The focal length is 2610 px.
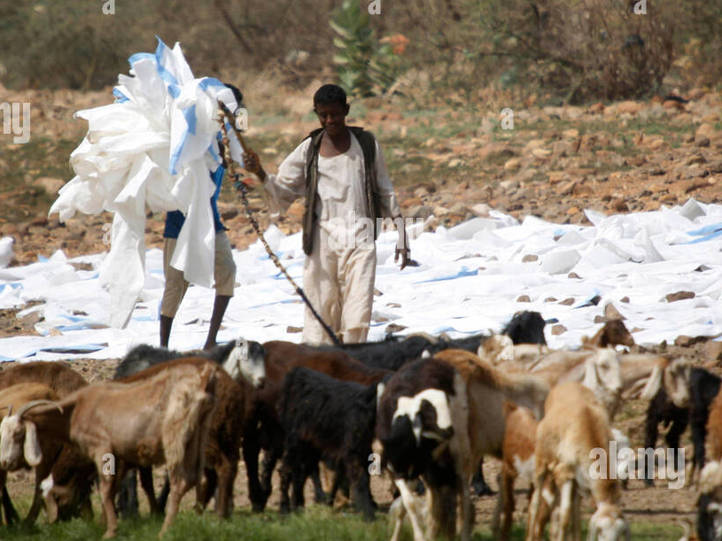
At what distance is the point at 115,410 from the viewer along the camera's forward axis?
13263mm

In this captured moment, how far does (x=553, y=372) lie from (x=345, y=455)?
4.16 feet

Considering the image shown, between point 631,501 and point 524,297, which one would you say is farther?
point 524,297

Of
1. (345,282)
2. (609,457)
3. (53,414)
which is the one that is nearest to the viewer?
(609,457)

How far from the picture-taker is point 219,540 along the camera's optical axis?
498 inches

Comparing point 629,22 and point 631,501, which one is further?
point 629,22

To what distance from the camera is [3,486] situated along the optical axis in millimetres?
13758

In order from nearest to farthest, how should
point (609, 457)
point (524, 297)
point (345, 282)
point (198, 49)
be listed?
point (609, 457) < point (345, 282) < point (524, 297) < point (198, 49)

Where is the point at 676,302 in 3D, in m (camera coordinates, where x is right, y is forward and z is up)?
(2.55, 21.06, -0.26)

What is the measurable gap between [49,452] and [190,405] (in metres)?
1.24

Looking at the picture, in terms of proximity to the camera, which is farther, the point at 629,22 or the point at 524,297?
the point at 629,22

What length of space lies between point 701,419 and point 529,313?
272 centimetres

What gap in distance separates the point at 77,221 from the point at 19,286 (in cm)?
586

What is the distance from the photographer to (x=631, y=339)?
16.3 m

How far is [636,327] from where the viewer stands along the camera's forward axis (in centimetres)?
2032

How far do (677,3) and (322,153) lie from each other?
23264 mm

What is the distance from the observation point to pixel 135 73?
17.4m

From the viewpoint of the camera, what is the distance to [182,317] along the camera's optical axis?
23555mm

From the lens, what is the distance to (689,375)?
14.1 meters

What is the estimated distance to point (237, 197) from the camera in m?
33.7

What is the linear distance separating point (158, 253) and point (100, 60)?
25.3 meters

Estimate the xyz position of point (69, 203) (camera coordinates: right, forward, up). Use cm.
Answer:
(-201, 1798, 46)

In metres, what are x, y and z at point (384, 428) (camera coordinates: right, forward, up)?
(0.11, 12.12, -0.74)
